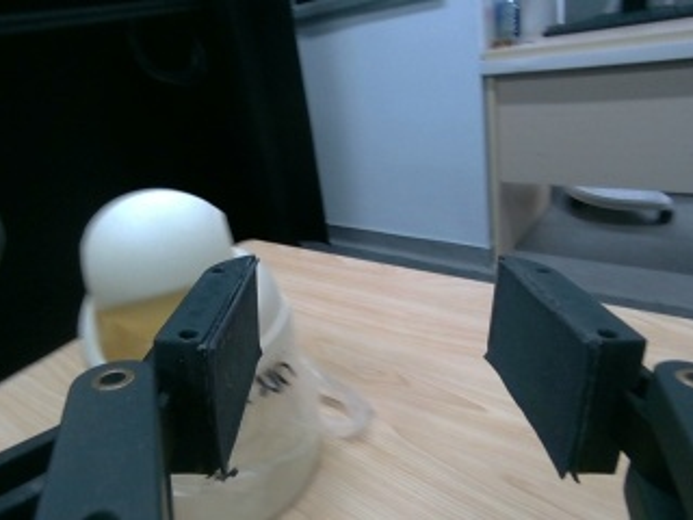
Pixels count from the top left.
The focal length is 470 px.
**Question:** Is the gap between the camera and the spot at (455, 79) smaller than 3200 mm? (Y/N)
**Answer:** Y

**Question:** Give me the direct distance from the spot at (455, 79) to the spot at (657, 382). Report lengths in mm. Number only.
**Answer:** 1597

**Question:** How far is the spot at (631, 445) from where the picture was taken in mm? Number only.
**Answer:** 70

